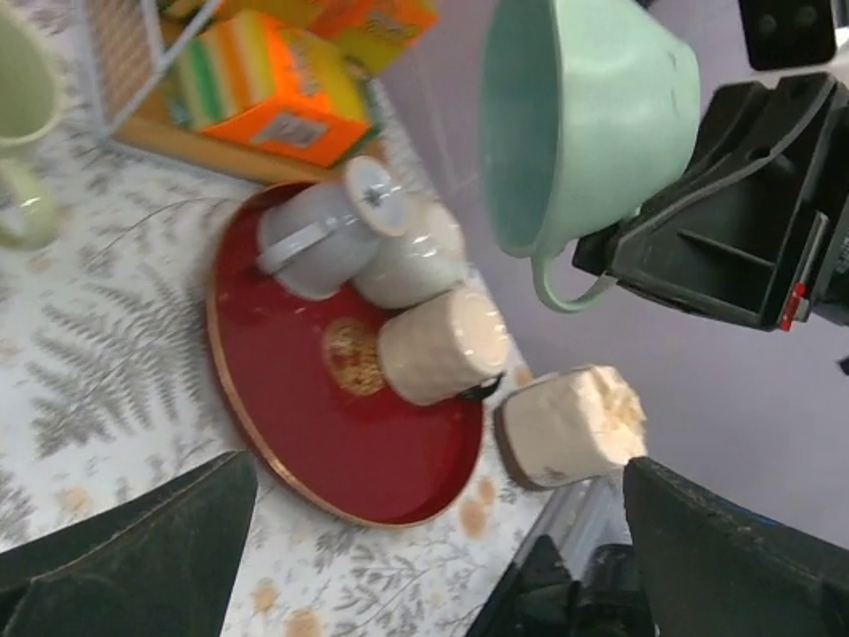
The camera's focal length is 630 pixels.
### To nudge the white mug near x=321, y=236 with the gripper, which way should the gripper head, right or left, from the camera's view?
left

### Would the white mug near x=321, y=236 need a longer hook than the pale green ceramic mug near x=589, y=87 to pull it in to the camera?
yes

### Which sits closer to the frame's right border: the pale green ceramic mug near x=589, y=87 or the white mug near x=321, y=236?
the pale green ceramic mug

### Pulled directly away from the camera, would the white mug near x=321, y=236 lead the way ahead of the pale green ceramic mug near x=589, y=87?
yes

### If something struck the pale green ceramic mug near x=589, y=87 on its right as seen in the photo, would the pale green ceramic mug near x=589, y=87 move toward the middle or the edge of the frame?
the middle

